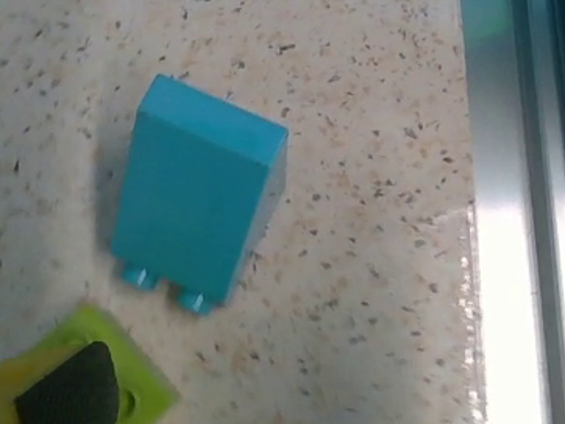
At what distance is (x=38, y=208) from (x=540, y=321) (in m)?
0.145

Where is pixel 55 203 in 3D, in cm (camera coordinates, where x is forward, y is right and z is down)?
(17.7, -6.2, -0.3)

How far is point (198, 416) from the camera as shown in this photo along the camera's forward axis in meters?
0.165

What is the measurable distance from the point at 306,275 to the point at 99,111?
0.253ft

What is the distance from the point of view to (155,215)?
14.7 cm

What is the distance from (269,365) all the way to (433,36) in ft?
0.371

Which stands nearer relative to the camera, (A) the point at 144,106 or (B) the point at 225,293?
(A) the point at 144,106

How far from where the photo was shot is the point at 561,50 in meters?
0.192

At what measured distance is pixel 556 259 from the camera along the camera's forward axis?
17.6 cm

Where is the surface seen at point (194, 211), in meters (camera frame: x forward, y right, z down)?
(0.143, -0.020, 0.000)

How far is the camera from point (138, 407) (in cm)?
14.5

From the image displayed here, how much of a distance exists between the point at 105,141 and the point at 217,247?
0.057 m

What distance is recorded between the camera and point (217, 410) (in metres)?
0.165

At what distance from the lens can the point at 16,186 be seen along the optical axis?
7.00 inches

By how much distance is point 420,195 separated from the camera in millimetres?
179

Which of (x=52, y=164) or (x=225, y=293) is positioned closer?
(x=225, y=293)

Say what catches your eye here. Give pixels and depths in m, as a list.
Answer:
- metal rail (517, 175): 0.181 m
- green brick (144, 388): 0.148 m
- blue brick (194, 194): 0.140 m

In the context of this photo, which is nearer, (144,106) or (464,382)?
(144,106)
